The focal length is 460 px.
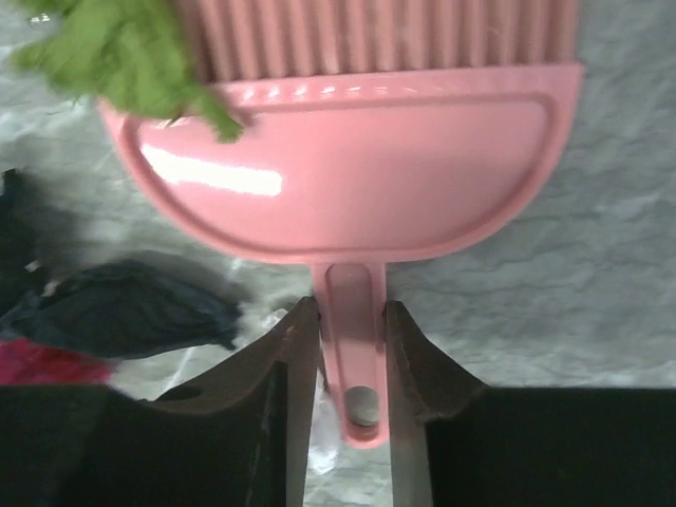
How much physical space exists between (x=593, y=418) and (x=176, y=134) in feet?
0.39

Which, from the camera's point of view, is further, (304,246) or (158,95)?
(304,246)

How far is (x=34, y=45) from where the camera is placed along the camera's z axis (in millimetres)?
124

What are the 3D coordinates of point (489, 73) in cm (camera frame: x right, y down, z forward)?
(3.7, -4.3, 10.8)

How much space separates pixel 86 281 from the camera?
13.8 centimetres

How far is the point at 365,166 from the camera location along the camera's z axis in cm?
12.1

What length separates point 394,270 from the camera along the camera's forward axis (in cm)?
14.4

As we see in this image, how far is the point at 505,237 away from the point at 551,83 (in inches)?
1.81

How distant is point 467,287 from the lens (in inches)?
5.69

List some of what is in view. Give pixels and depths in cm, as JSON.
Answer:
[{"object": "pink brush", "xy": [357, 180], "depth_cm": 12.3}, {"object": "dark wad", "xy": [94, 306], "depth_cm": 13.6}, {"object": "green wad", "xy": [129, 48], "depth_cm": 10.9}]

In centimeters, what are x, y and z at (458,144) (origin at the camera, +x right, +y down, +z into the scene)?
(3.1, -2.8, 11.6)

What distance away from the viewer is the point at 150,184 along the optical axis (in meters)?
0.13

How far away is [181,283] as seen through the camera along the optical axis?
145mm

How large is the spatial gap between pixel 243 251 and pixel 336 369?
5.4cm

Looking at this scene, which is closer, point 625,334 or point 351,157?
point 351,157

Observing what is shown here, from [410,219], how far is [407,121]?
0.03 m

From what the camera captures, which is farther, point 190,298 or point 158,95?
point 190,298

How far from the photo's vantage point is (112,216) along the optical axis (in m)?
0.15
